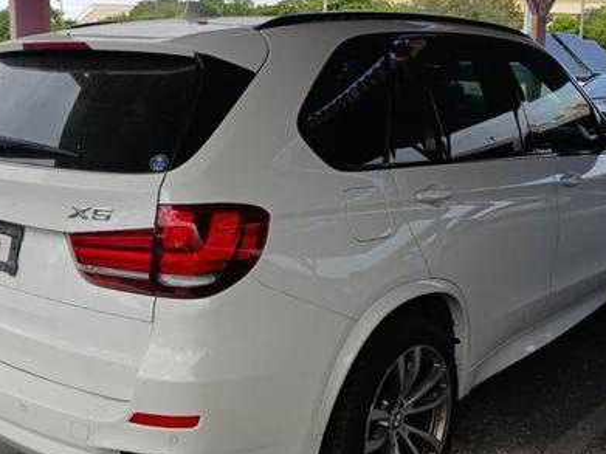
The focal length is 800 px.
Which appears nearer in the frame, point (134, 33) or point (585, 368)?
point (134, 33)

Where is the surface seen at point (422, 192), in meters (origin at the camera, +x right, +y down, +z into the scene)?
(0.41, -0.12, 2.75)

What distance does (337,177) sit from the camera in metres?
2.46

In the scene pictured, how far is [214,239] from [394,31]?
1247 mm

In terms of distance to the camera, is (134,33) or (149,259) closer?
(149,259)

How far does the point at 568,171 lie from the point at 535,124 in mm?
293

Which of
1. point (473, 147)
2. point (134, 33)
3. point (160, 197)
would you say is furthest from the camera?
point (473, 147)

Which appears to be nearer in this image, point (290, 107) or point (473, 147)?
point (290, 107)

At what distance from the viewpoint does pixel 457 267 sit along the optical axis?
292 cm

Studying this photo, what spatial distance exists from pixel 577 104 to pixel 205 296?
2693 mm

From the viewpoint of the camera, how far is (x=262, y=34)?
2525mm

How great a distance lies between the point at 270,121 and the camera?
235cm

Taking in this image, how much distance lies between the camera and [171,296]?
2135 millimetres

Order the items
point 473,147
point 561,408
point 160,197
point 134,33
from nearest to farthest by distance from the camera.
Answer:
point 160,197
point 134,33
point 473,147
point 561,408

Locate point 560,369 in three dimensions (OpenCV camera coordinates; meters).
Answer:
(1.38, 0.76, 4.34)

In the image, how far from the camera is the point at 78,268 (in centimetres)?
224

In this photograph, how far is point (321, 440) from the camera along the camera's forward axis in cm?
248

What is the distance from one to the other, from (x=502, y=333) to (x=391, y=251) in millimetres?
1024

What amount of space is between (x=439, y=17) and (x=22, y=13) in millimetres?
5896

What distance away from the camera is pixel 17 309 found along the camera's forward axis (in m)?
2.40

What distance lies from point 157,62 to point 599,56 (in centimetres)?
2722

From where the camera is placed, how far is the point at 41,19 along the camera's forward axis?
8183 millimetres

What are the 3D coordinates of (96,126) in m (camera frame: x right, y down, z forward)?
(-0.61, -0.30, 2.37)
